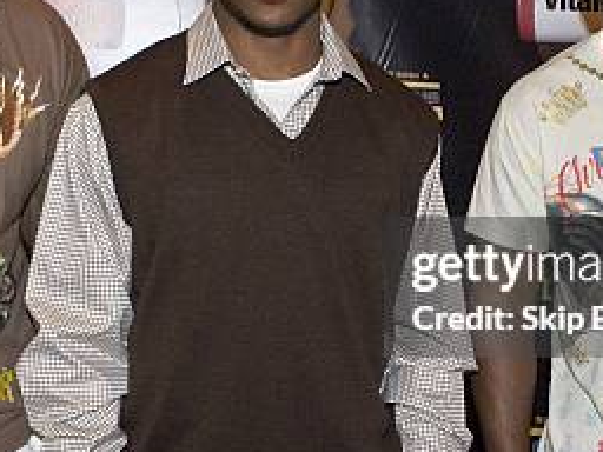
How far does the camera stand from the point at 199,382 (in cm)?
207

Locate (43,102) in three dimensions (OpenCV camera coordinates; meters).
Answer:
(-0.42, -0.20, 2.26)

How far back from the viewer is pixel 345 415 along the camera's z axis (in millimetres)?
2108

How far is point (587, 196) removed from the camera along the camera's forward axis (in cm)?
227

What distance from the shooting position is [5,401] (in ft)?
7.17

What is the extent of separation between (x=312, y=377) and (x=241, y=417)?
0.12m

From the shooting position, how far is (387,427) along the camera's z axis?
219 centimetres

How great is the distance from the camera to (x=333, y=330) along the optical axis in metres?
2.10

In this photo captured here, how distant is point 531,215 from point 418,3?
115 cm

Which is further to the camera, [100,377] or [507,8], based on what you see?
[507,8]

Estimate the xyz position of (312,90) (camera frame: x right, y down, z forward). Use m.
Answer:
(0.02, -0.21, 2.17)

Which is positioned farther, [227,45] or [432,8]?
[432,8]

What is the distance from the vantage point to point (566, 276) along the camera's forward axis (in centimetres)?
230

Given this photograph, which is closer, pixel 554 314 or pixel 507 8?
pixel 554 314

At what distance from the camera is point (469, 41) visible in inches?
131

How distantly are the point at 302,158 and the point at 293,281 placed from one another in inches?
7.2

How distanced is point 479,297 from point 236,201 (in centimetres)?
48

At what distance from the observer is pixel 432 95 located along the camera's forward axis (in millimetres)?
3329

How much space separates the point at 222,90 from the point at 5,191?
1.24 feet

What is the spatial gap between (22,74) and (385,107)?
22.9 inches

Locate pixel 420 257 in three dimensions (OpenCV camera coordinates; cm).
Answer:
(18, 5, 219)
